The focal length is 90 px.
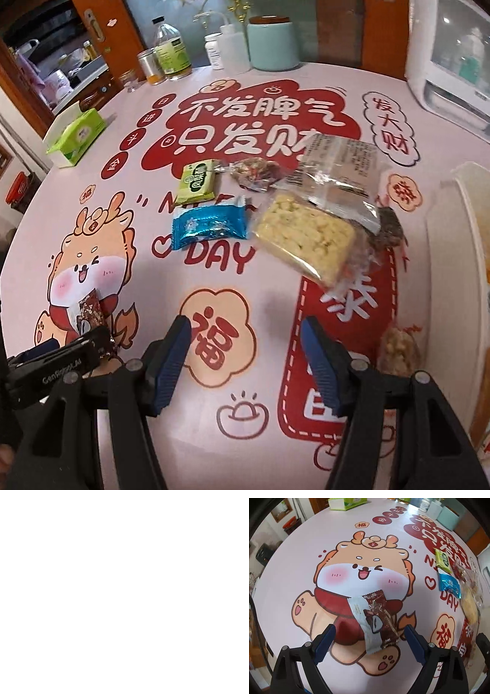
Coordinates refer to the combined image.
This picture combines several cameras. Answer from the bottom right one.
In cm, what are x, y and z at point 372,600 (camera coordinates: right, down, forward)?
(0.5, 0.1, 12.8)

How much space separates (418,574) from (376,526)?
6.35 inches

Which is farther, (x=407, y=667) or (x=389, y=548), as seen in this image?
(x=389, y=548)

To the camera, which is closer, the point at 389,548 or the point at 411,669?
the point at 411,669

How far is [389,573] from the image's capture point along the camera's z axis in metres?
0.148

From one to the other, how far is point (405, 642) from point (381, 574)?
11.5 centimetres

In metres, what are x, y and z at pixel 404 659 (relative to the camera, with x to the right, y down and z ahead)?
(0.057, 0.094, 0.118)

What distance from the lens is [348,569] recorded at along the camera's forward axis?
0.486 feet

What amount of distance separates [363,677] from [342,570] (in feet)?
0.595

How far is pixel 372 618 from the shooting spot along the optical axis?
0.116 metres

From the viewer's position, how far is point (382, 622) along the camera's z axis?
0.383ft

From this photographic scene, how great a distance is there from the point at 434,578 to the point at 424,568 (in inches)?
1.19

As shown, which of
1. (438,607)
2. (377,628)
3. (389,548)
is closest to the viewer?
(377,628)

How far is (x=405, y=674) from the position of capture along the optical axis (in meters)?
0.111

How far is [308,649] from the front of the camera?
61mm

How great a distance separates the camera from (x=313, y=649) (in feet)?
0.205

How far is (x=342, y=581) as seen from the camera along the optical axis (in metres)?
0.143
